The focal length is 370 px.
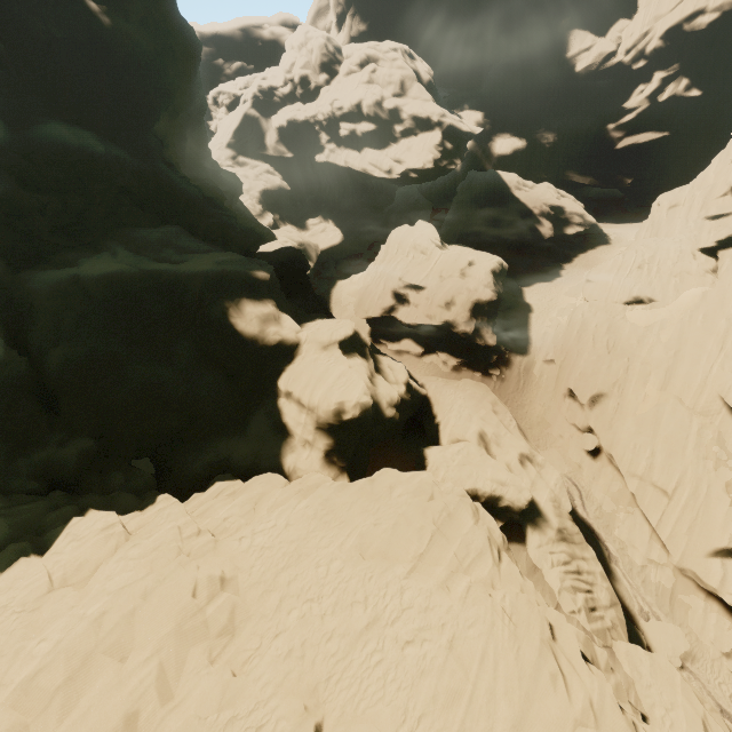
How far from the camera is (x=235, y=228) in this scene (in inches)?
1340

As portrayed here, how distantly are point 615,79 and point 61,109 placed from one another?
85019 mm

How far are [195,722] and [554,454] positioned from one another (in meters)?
28.6

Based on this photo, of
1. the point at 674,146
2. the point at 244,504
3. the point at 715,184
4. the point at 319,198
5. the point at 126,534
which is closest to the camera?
the point at 126,534

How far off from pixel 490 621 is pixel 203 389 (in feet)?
61.6

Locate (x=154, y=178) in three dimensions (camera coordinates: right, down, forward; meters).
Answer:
(-16.93, -15.00, 29.36)

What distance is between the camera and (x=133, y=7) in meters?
28.2

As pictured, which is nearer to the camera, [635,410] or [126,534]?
[126,534]

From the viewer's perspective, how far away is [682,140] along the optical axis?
6372 centimetres

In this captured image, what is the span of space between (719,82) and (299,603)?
88.5 meters

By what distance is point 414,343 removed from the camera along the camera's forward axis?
3875 cm

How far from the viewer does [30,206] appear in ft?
72.7

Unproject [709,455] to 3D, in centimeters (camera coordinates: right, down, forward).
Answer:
(2242, 586, 2388)

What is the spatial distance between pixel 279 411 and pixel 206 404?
171 inches

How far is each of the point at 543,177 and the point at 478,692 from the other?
82.7m

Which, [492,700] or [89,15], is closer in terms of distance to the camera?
[492,700]

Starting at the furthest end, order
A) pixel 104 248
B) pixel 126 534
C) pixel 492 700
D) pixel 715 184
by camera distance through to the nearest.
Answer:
pixel 715 184
pixel 104 248
pixel 126 534
pixel 492 700

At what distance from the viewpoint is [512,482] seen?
21984mm

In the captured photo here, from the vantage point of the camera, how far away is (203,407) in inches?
870

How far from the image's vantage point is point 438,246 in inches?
1703

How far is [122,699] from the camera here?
10.6 m

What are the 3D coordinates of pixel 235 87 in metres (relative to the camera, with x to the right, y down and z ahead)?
(-23.46, -49.89, 65.56)
